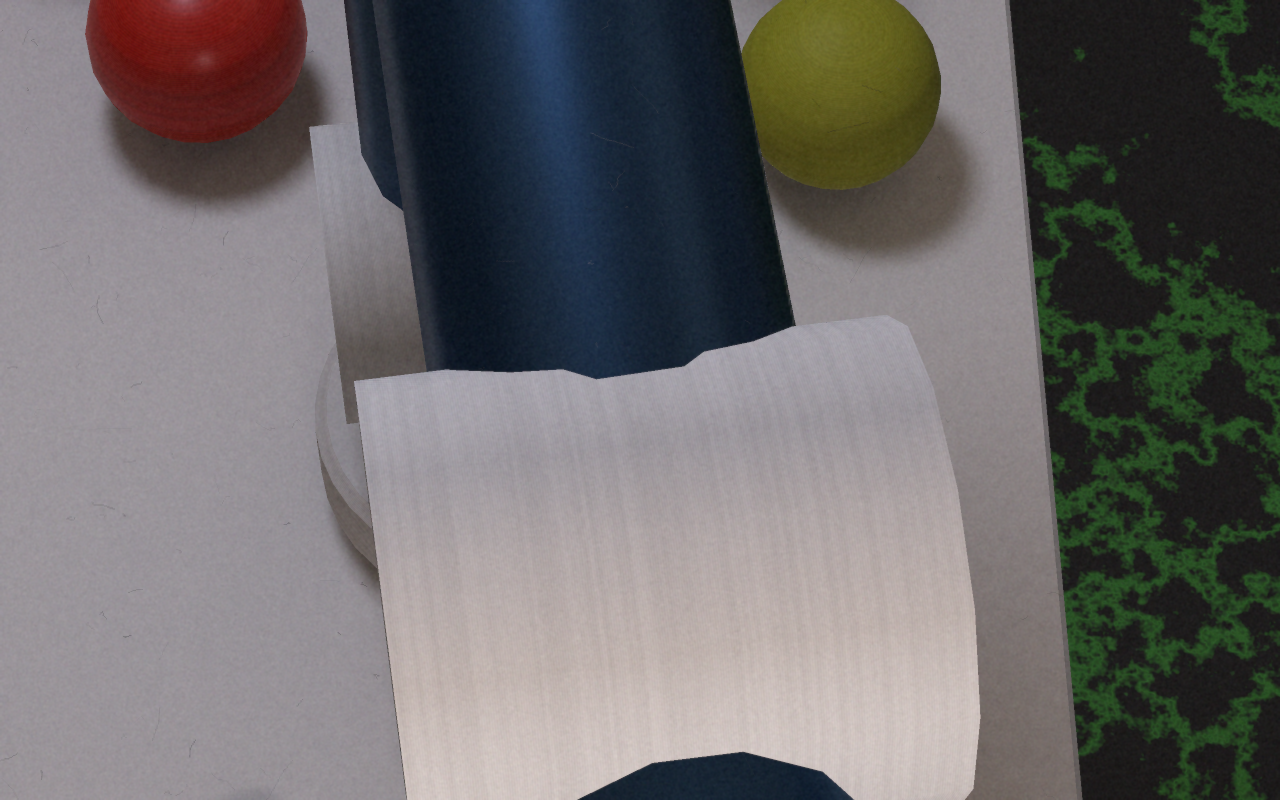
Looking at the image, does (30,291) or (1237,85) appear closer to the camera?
(30,291)

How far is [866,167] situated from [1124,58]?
1.213 m

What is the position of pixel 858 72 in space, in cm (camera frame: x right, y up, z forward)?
(7.2, 10.8, 102.0)

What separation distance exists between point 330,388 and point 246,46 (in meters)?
0.125

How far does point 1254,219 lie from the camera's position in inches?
84.26

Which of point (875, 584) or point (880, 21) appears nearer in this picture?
point (875, 584)

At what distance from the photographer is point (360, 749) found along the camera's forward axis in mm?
966

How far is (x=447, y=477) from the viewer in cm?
50.8

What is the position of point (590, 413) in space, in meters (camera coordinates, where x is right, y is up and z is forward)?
(-0.008, -0.002, 0.518)

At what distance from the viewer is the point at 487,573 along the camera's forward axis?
501 mm

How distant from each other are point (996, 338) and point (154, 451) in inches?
11.17

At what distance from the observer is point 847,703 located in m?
0.510

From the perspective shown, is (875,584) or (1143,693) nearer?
(875,584)

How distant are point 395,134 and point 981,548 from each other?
1.525 ft

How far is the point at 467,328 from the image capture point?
21.41 inches

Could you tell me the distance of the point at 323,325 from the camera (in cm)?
104.4

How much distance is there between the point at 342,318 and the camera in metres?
0.870
